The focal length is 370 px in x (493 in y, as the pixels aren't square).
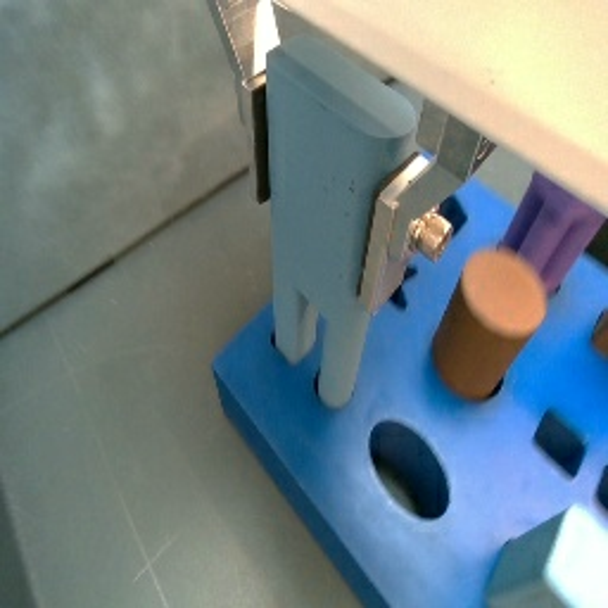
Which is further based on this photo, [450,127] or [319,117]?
[319,117]

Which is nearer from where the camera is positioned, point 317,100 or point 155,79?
point 317,100

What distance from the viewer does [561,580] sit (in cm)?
12.3

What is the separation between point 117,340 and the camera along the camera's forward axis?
28.0 centimetres

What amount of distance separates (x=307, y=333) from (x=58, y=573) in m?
0.175

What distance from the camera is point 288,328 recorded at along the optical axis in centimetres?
19.9

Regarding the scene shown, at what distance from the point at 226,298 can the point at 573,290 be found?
0.814 ft

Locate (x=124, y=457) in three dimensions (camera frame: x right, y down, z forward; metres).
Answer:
(-0.112, 0.074, 0.241)

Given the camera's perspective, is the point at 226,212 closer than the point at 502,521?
No

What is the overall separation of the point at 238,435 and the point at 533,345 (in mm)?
192

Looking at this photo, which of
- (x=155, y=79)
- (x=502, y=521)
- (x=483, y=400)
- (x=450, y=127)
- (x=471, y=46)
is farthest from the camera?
(x=155, y=79)

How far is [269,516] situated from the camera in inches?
8.89

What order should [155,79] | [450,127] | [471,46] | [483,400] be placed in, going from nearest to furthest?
1. [471,46]
2. [450,127]
3. [483,400]
4. [155,79]

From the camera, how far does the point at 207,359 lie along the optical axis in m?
0.275

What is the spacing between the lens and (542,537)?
0.139m

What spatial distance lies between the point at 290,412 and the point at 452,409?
90mm

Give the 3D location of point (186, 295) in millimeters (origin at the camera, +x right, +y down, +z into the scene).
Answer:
(-89, -7, 301)

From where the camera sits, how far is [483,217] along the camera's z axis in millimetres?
278

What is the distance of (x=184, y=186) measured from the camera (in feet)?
1.101

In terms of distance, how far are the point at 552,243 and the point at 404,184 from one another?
15.1 centimetres

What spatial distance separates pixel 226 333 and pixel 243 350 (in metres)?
0.068

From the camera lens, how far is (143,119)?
315 mm

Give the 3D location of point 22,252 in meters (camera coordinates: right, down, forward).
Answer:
(-0.208, -0.030, 0.279)
